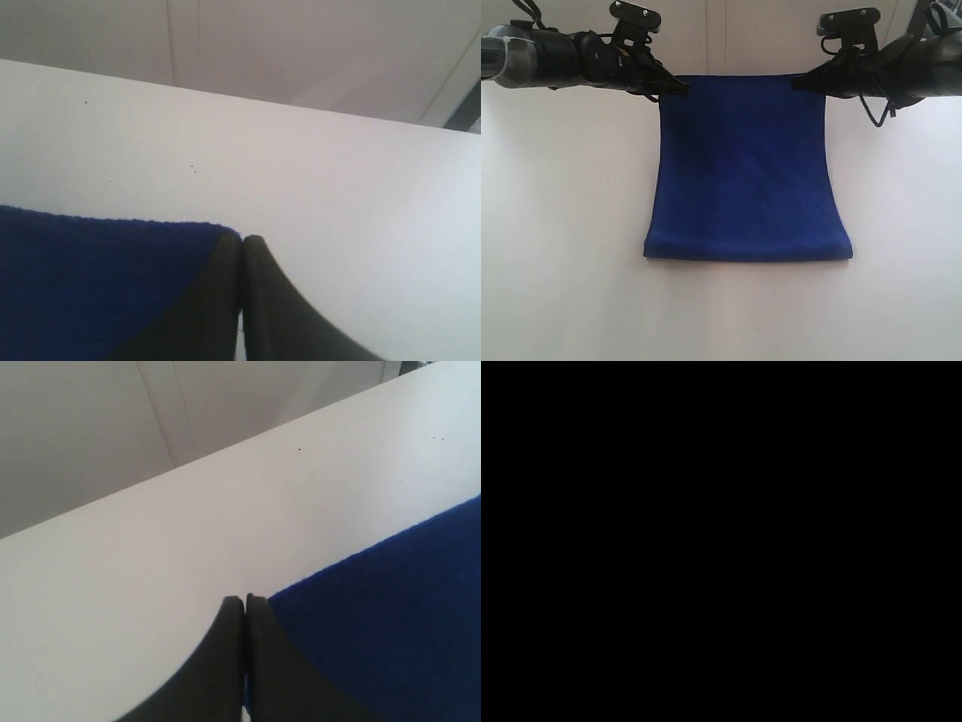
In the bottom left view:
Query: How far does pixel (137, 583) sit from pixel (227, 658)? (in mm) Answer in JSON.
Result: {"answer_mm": 216}
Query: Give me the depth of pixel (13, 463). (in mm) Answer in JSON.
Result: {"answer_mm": 546}
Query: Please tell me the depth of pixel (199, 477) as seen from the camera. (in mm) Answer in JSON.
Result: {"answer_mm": 346}
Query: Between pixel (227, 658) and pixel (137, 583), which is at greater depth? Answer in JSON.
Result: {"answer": "pixel (137, 583)"}
